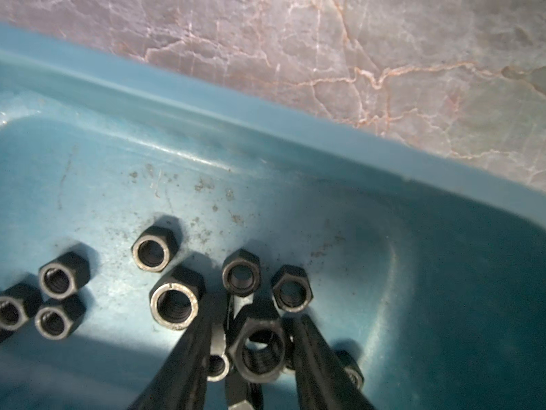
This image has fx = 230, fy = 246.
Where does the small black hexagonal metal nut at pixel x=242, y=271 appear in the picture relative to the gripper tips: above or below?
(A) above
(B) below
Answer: (A) above
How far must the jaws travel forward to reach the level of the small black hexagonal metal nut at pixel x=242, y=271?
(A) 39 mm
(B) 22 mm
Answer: (B) 22 mm
